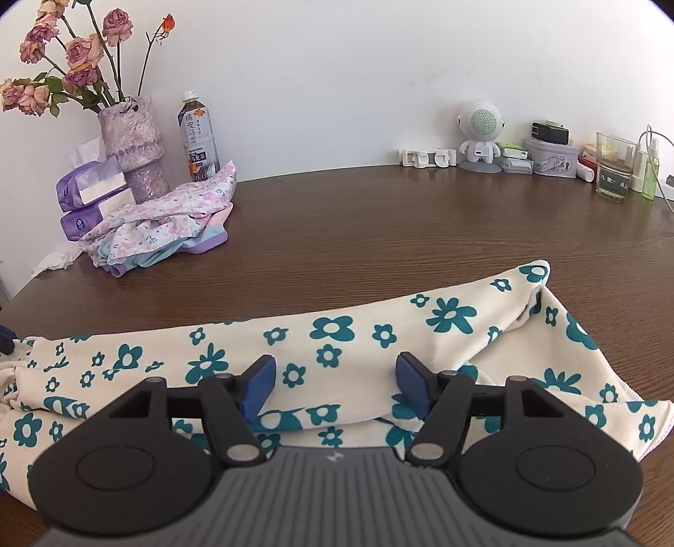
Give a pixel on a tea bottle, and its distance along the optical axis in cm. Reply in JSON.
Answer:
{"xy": [198, 141], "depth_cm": 51.7}

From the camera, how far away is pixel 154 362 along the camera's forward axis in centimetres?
18.2

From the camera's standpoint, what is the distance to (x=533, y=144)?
46.6 centimetres

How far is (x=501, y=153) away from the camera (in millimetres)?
489

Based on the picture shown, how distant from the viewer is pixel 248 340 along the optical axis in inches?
7.44

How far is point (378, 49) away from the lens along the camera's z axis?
455mm

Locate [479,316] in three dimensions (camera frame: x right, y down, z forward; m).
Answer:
(0.083, 0.018, 0.169)

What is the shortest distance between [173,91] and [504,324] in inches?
27.75

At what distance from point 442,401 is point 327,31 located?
2.029 feet

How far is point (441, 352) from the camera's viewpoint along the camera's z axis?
0.515ft

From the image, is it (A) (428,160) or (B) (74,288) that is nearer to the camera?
(B) (74,288)

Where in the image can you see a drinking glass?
[614,166]

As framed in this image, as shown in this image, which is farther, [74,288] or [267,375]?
[74,288]

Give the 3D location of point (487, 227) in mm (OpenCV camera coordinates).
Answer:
(163, -62, 310)

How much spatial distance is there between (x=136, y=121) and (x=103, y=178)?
0.151 metres

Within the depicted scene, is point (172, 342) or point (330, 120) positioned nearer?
point (172, 342)

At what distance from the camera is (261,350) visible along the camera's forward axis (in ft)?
0.597

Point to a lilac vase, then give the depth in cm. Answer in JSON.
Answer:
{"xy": [131, 147], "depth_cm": 47.9}

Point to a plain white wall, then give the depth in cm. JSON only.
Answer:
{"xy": [337, 76], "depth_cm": 49.2}

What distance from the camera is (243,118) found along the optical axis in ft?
1.787

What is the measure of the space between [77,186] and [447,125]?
672 millimetres
